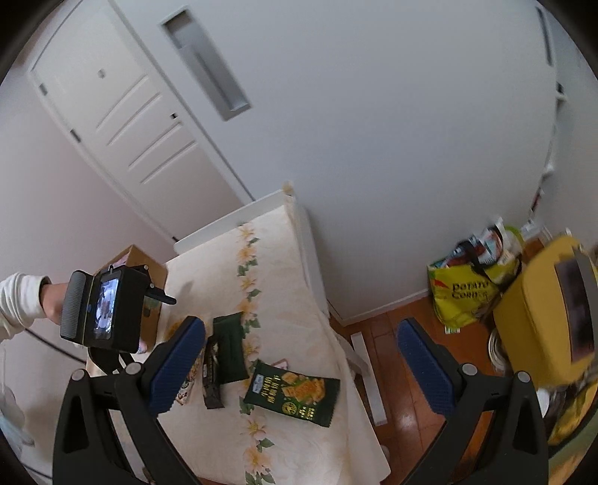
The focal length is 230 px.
Hey, which is nearer the camera, the spot at column 379, row 68 or the spot at column 442, row 111?
Closer: the spot at column 379, row 68

How far into the scene is the spot at column 312, row 180, counting from the camera in cm?
Somewhere near 37.3 centimeters.

Depth estimate for the spot at column 315, row 125, please. Give it in cm.
Roughly 29.6 centimeters.

Depth to the spot at column 302, row 422, please. Give it in cm.
Roughly 18.0 centimeters from the viewpoint.

Range to the spot at column 188, row 269 in cm?
37.8 centimeters or so.

